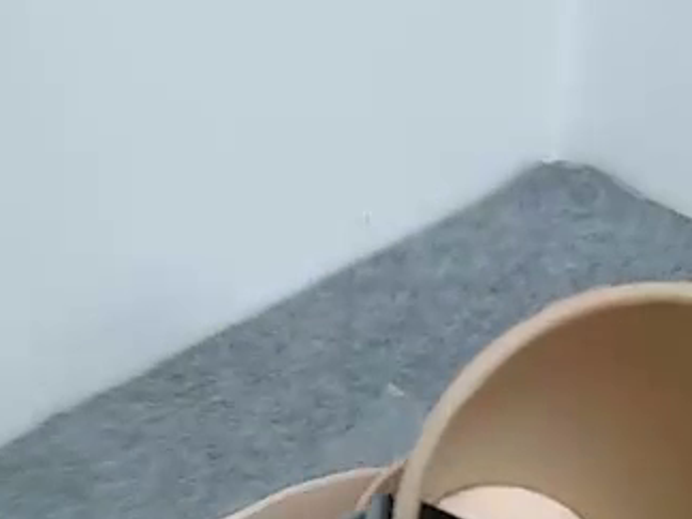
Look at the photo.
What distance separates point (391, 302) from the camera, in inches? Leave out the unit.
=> 22.6
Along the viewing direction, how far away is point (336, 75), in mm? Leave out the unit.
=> 555
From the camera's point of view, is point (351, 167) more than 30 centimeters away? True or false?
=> true
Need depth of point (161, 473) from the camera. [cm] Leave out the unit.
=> 46.5
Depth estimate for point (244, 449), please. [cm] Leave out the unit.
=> 47.6
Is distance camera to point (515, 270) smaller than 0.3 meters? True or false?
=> false
